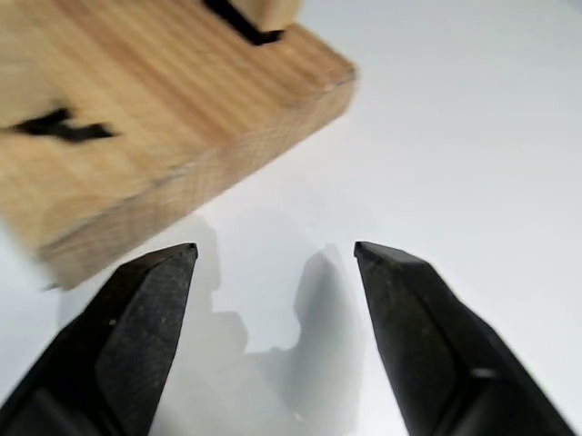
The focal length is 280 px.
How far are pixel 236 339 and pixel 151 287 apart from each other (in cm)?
4.4

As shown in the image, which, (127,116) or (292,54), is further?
(292,54)

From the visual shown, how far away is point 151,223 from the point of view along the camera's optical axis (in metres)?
0.109

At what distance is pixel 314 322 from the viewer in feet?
0.358

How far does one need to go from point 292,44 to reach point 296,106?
0.157 ft

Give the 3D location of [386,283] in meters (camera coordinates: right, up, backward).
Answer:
(0.028, -0.014, -0.077)

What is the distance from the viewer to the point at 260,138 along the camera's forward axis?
128 mm

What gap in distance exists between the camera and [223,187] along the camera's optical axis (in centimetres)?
12.9

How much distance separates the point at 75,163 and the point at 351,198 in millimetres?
115

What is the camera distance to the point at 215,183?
0.123 meters

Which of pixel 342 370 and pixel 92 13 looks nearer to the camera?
pixel 342 370

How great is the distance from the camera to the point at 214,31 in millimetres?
147

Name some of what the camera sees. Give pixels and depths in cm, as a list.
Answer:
- seat board (137,118): 11.0 cm

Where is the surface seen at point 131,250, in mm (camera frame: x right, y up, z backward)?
(-62, -7, -110)

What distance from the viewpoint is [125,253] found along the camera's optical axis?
109 millimetres

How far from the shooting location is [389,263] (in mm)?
76

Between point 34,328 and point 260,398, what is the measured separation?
0.080 m

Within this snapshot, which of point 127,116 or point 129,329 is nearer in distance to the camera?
point 129,329
